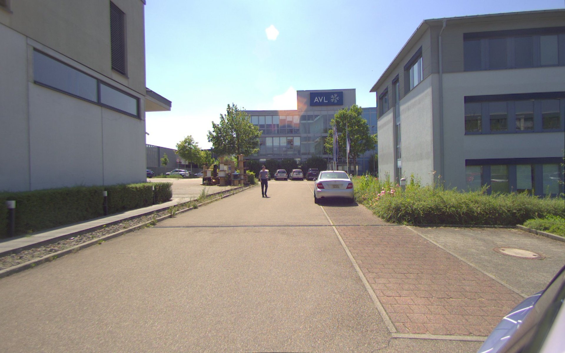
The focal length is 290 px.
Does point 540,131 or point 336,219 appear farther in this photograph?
point 540,131

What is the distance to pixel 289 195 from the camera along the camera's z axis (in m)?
17.0

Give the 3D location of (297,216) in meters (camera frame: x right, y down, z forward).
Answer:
(0.58, 1.34, 9.33)

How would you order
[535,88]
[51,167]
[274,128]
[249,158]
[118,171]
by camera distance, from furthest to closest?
[274,128]
[249,158]
[535,88]
[118,171]
[51,167]

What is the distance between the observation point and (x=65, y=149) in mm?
8967

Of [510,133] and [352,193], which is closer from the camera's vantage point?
[352,193]

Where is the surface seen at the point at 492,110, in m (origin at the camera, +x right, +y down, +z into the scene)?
(11.12, -3.15, 15.20)

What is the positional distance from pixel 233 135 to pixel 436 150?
104 ft

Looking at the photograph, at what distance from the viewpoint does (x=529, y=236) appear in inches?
261

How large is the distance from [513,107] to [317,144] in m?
37.4

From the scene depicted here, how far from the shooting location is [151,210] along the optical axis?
9.80 meters

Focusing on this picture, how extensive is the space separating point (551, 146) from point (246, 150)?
103 ft

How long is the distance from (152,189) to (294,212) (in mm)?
5934

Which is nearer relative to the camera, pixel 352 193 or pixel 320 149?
pixel 352 193

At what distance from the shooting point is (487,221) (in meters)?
7.89

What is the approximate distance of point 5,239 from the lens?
5.74m

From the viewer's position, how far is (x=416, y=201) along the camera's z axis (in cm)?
816

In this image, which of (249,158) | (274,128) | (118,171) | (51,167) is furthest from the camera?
(274,128)

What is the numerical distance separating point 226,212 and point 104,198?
3914 millimetres

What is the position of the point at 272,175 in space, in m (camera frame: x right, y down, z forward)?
(-0.97, 0.42, 46.94)

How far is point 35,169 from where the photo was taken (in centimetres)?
797

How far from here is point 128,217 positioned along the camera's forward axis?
8.40 metres

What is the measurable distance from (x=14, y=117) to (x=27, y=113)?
14.2 inches
